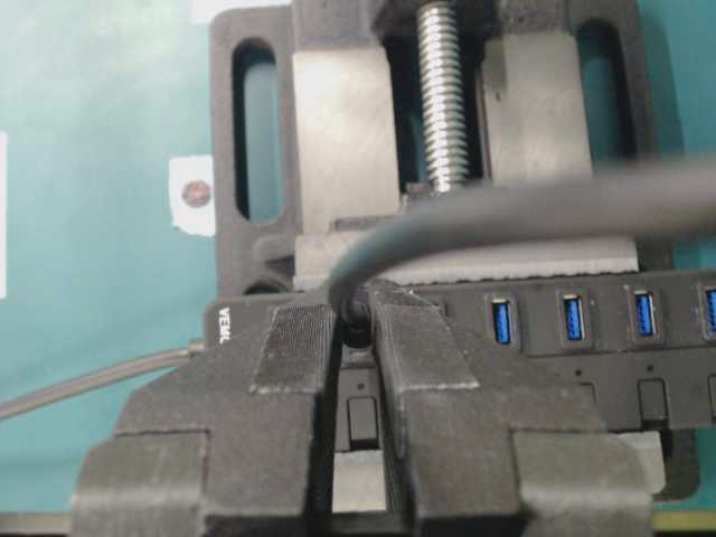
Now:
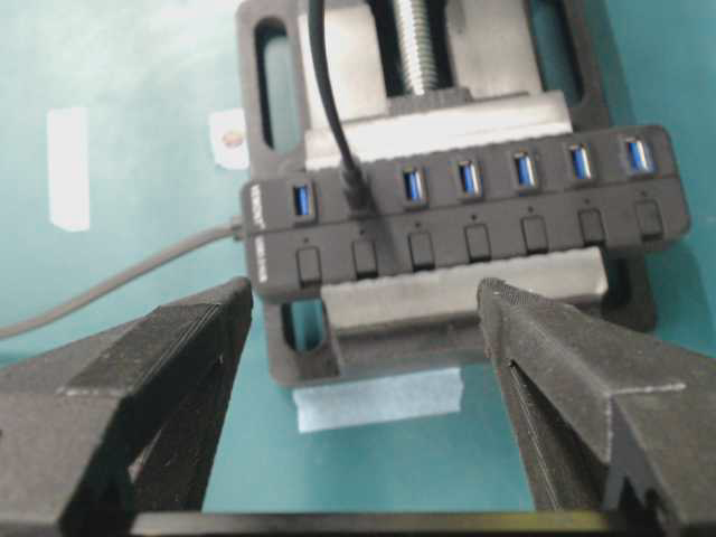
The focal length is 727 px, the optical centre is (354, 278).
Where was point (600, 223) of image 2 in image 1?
[663, 398]
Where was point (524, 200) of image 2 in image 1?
[571, 360]
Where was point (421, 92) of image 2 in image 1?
[447, 187]
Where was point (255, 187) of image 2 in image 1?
[225, 311]
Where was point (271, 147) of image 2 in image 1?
[245, 215]
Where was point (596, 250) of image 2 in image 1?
[657, 436]
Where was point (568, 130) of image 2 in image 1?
[634, 268]
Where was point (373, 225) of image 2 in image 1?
[374, 377]
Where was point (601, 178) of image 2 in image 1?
[670, 338]
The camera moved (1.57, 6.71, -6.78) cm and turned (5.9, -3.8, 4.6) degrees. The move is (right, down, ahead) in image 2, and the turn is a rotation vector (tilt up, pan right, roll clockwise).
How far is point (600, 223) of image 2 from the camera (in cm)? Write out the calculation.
Match in image 1: (663, 398)
Lens distortion: small
Corrected for the turn = (663, 398) rotated by (-5.9, 3.8, -4.6) degrees = (741, 453)
Disparity in y = 453 - 223 = 230 px
Pixels from centre = 453 - 278 = 175 px
Depth = (focal length * move down - pixels from centre * move ahead) / disparity = (727 * 6.71 - 175 * (-6.78)) / 230 = (4878.17 - (-1186.5)) / 230 = 6064.67 / 230 = 26.4 cm
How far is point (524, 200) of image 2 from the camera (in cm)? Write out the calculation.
Match in image 1: (571, 360)
Lens distortion: small
Corrected for the turn = (571, 360) rotated by (-5.9, 3.8, -4.6) degrees = (638, 419)
Disparity in y = 419 - 200 = 219 px
Pixels from centre = 419 - 278 = 141 px
Depth = (focal length * move down - pixels from centre * move ahead) / disparity = (727 * 6.71 - 141 * (-6.78)) / 219 = (4878.17 - (-955.98)) / 219 = 5834.15 / 219 = 26.6 cm
